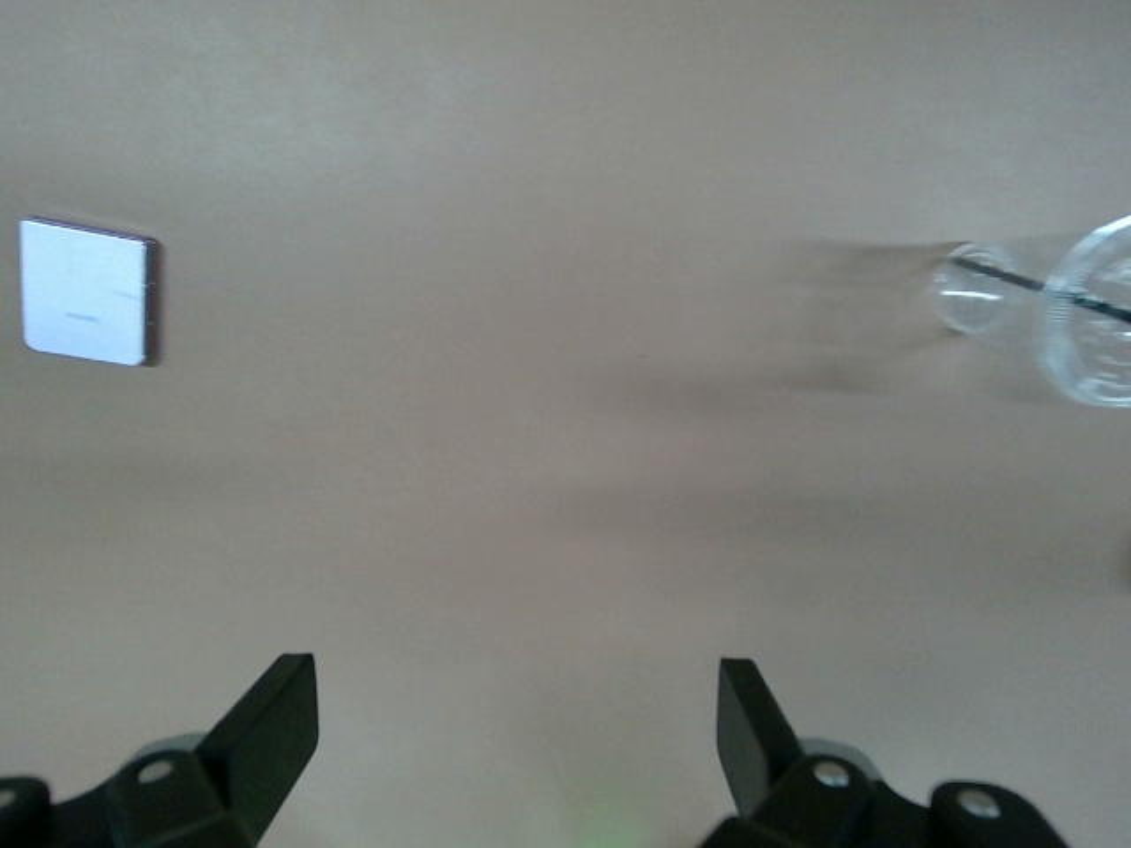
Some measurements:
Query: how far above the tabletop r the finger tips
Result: 334 millimeters
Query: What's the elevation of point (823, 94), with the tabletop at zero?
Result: 0 millimeters
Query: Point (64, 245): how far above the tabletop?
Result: 18 millimeters
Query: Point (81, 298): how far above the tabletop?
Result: 18 millimeters
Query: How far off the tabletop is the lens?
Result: 474 millimeters
